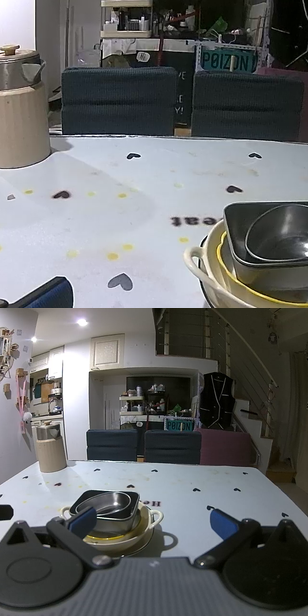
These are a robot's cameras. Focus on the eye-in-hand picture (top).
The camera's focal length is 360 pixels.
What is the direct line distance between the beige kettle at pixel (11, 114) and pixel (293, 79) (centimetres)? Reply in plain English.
distance from the beige kettle at pixel (11, 114) to pixel (293, 79) is roughly 92cm
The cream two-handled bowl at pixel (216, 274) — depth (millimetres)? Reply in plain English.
The cream two-handled bowl at pixel (216, 274) lies at roughly 340mm from the camera.
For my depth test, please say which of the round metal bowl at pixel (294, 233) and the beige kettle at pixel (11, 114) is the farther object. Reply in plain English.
Of the round metal bowl at pixel (294, 233) and the beige kettle at pixel (11, 114), the one farther from the camera is the beige kettle.
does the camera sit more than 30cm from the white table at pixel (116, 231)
yes
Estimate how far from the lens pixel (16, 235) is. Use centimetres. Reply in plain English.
Seen from the camera, pixel (16, 235) lies at a depth of 48cm.
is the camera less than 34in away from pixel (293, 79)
no
